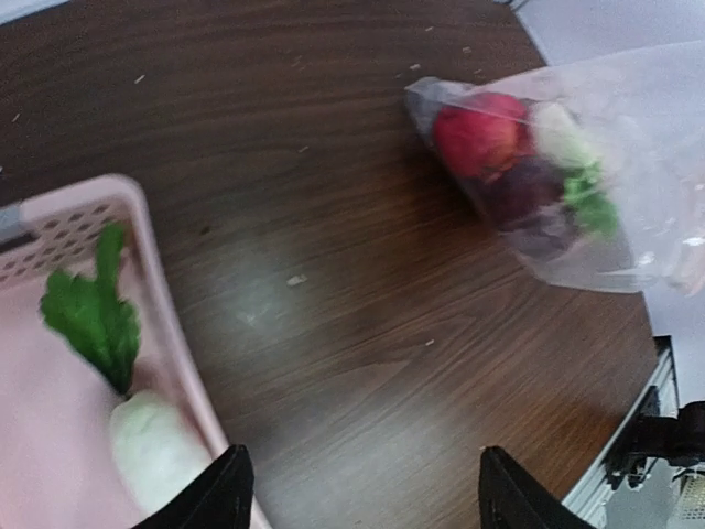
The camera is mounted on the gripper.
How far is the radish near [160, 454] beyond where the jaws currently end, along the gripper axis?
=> About 0.045 metres.
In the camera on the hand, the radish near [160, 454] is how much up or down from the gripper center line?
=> Down: 0.067 metres.
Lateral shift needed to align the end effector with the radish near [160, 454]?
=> Left: 0.109 metres.
